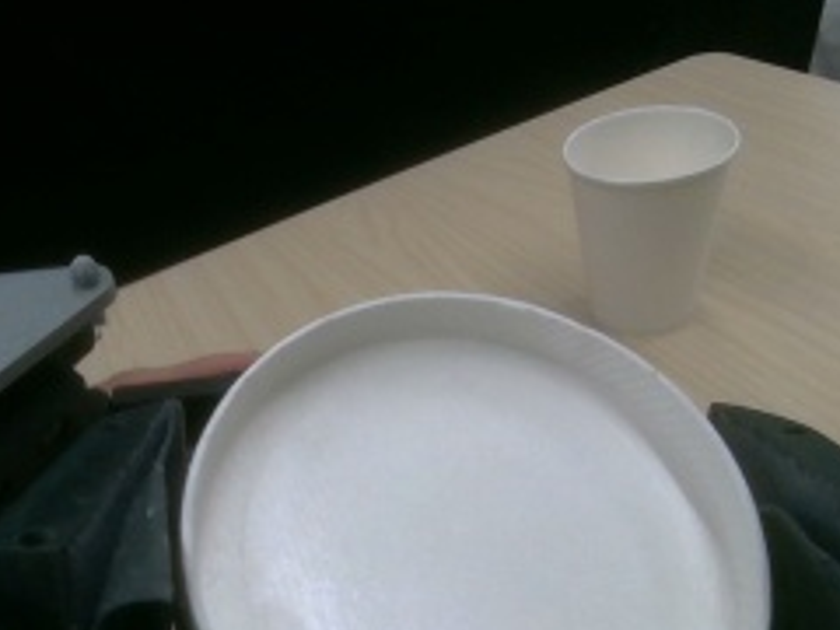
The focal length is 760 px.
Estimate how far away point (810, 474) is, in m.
0.081
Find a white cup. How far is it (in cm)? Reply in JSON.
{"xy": [645, 155], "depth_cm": 37.7}
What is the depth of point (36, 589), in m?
0.063
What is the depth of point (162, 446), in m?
0.090
